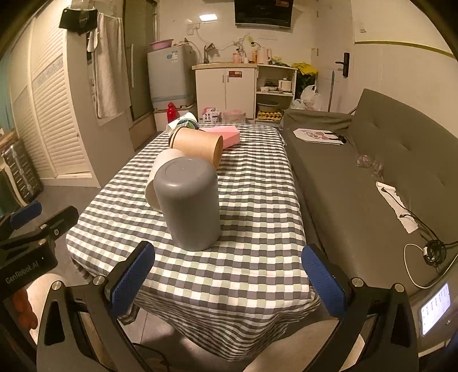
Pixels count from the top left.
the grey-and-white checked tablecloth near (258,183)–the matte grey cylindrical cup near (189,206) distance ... 0.182 m
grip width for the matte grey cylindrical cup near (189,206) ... 0.064 m
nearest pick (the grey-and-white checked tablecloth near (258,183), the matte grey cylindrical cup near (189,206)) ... The matte grey cylindrical cup
